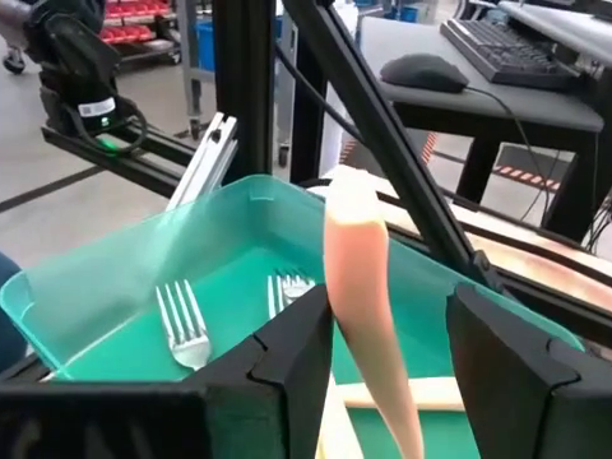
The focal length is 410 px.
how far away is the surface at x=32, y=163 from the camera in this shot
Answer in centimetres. 192.8 centimetres
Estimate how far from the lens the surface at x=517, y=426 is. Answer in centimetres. 6.5 centimetres
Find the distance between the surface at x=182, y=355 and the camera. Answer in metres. 0.264 metres
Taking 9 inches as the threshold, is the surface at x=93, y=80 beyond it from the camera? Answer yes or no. Yes
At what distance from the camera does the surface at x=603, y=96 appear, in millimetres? 524 millimetres
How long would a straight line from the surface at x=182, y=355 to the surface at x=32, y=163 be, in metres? 2.034 metres
